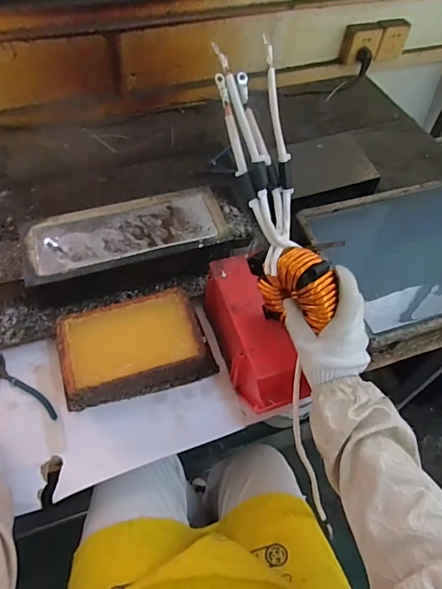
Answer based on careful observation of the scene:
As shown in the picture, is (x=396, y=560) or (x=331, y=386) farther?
(x=331, y=386)

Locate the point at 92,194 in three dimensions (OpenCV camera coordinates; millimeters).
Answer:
(-264, -205, 875)

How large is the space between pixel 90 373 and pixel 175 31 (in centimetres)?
82.2

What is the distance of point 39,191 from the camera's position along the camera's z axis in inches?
35.09

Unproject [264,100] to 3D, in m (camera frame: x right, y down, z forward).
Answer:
(0.114, -0.508, 1.112)

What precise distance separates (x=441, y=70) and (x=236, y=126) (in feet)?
4.048

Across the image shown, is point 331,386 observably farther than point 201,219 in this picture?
No

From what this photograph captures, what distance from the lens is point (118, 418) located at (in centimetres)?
62.8

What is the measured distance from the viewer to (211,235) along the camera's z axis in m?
0.726

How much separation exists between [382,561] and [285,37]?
113.3cm

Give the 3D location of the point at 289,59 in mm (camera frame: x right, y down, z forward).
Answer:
(181, -621, 1122)

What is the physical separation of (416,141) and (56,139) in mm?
872

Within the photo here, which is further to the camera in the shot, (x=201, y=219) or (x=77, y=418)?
(x=201, y=219)

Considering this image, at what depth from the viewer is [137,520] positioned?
0.581 m

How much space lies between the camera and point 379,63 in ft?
3.933

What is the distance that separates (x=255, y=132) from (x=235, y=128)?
2.6cm

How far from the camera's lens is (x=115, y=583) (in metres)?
0.523

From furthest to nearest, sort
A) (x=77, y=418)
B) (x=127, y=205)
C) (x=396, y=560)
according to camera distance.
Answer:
(x=127, y=205) > (x=77, y=418) > (x=396, y=560)

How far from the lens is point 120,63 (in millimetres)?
990

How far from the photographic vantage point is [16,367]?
0.662 metres

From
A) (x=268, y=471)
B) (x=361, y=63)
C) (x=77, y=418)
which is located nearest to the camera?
(x=77, y=418)

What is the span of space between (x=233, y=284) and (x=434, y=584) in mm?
417

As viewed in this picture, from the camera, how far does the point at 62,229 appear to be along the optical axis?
72.2 cm
